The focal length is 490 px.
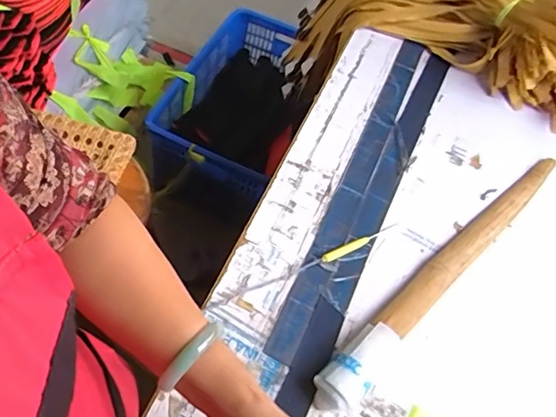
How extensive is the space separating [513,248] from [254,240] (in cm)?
37.2

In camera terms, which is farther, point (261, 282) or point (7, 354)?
point (261, 282)

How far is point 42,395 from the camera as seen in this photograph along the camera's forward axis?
0.660 feet

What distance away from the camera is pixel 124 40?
156.8 cm

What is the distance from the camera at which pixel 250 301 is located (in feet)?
2.053

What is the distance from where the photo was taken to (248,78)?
174.3 cm

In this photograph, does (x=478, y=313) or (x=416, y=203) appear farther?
(x=416, y=203)

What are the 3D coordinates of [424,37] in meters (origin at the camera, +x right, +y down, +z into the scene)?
(0.265, -0.319, 0.973)

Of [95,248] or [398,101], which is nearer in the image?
[95,248]

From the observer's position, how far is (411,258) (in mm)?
713

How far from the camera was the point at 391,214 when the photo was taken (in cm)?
74.4

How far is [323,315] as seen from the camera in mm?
641

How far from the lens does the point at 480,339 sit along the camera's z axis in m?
0.669

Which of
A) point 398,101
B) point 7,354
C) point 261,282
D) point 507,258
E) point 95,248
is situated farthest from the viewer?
point 398,101

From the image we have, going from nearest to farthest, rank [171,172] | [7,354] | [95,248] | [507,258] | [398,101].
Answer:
[7,354] < [95,248] < [507,258] < [398,101] < [171,172]

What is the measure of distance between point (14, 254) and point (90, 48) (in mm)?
1410

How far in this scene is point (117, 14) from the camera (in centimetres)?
161.7

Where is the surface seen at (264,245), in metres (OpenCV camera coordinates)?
(-0.022, 0.051, 0.675)

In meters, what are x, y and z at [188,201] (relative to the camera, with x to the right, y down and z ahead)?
(-0.288, -0.021, 1.505)

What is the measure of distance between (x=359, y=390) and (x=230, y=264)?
0.215 meters

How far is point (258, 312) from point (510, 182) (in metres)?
0.459

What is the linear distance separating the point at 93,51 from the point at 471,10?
3.419 ft

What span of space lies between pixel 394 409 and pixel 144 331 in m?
0.361
